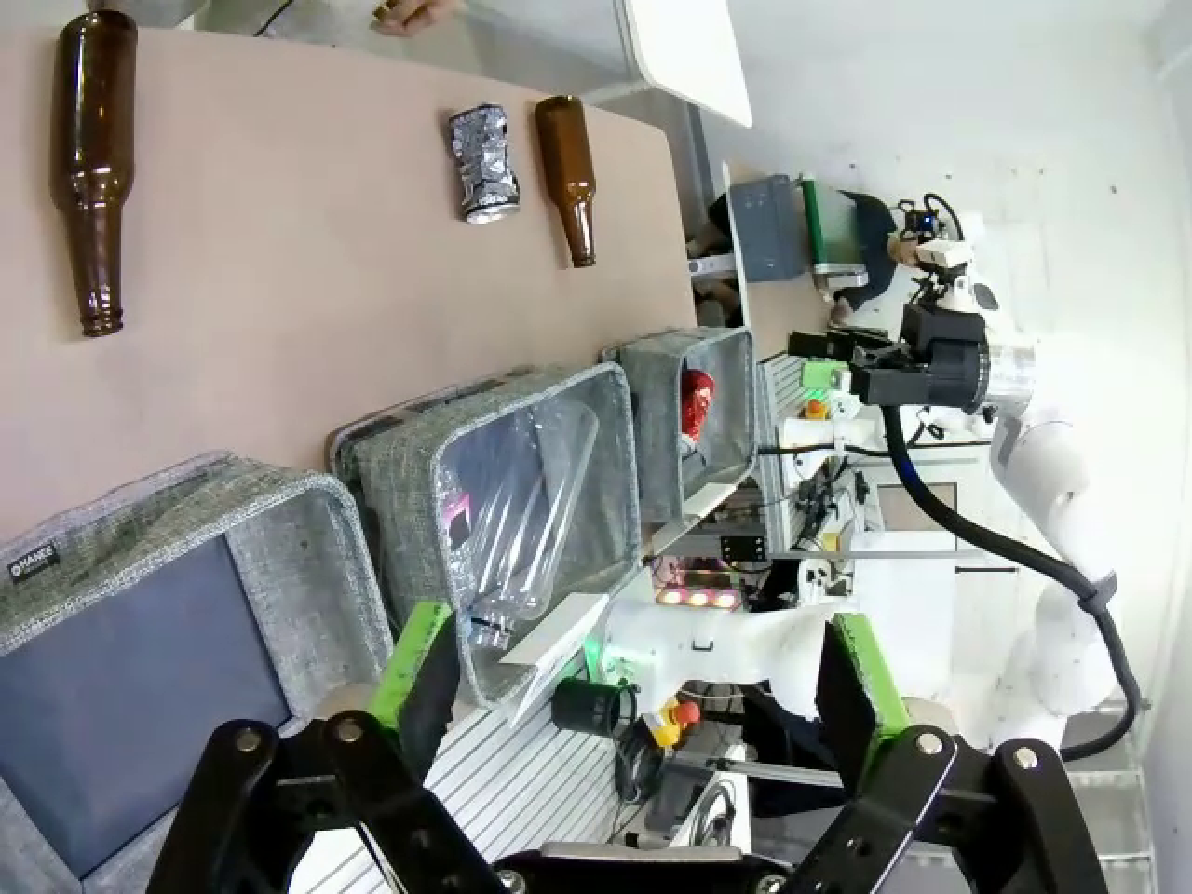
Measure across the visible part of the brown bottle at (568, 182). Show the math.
Physical size ≈ 5.1 cm
Endpoints: (546, 186), (592, 178)
Size in the image = √((592 - 546)² + (186 - 178)²) = 47 px
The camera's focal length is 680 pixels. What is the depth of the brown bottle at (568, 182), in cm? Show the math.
Distance = focal length × physical size / size in the image = 680 × 5.1 / 47 = 73.8 cm
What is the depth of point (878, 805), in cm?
8.0
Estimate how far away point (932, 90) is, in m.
2.44
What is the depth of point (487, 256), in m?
0.63
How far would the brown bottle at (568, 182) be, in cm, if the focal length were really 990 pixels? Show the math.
Distance = focal length × physical size / size in the image = 990 × 5.1 / 47 = 107.4 cm
